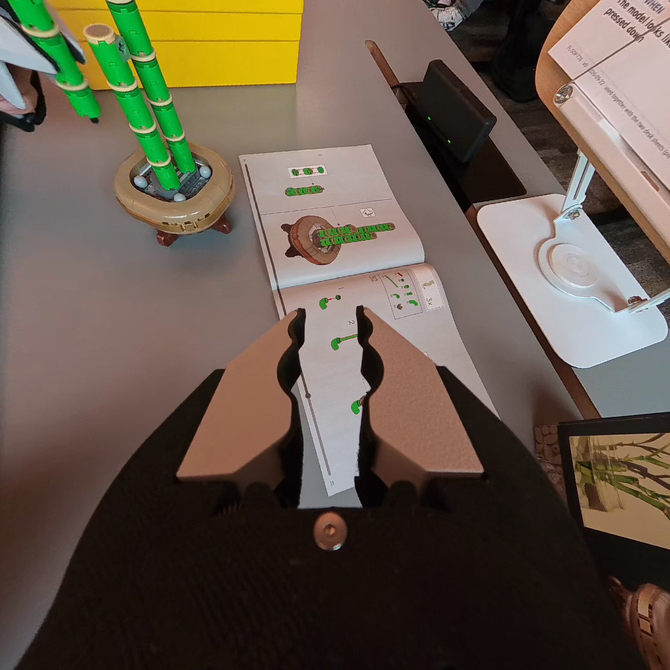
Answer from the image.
<question>What distance is pixel (375, 47) from the camera at? Round it.</question>
<answer>approximately 19 in</answer>
<question>Please determine how far apart pixel (375, 47) and pixel (156, 392) are. Round it.</question>
<answer>approximately 25 in</answer>
<question>the depth at pixel (423, 50)? Round it.</question>
<answer>approximately 19 in</answer>
<question>distance camera pixel (156, 392)
Round it.</question>
<answer>approximately 9 in</answer>
<question>Please tell me whether pixel (559, 362) or pixel (311, 455) is farther from the camera.</question>
<answer>pixel (559, 362)</answer>
